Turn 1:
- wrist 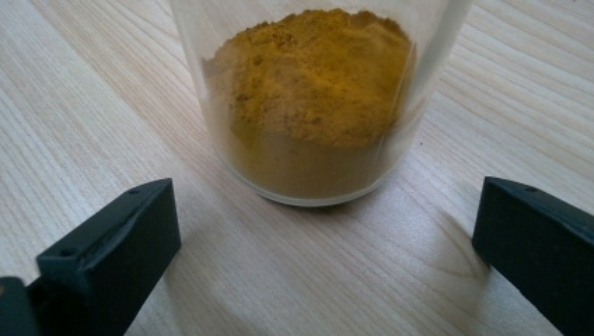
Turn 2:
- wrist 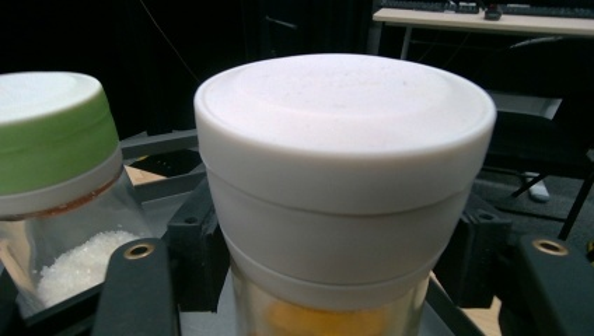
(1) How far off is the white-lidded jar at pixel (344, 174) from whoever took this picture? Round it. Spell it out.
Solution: Four centimetres.
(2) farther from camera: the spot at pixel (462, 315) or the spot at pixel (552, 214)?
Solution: The spot at pixel (552, 214).
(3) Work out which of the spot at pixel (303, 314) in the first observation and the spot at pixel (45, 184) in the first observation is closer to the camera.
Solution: The spot at pixel (303, 314) in the first observation.
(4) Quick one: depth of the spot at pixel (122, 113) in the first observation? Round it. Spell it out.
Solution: Fourteen centimetres.
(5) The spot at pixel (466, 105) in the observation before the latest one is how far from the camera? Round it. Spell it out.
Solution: Thirteen centimetres.
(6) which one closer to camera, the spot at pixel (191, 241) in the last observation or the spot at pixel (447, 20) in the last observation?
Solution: The spot at pixel (191, 241) in the last observation.
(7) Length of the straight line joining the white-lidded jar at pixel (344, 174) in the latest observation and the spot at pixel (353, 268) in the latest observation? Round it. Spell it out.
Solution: Two centimetres.
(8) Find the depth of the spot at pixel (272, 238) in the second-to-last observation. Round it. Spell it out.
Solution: Eleven centimetres.
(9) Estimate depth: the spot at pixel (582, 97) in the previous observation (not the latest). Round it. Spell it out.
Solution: Thirteen centimetres.
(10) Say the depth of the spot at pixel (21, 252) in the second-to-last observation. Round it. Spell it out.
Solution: Twelve centimetres.
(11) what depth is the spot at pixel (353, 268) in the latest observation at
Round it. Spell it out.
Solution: Six centimetres.
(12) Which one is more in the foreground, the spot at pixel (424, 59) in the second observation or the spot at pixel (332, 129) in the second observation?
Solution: The spot at pixel (332, 129) in the second observation.
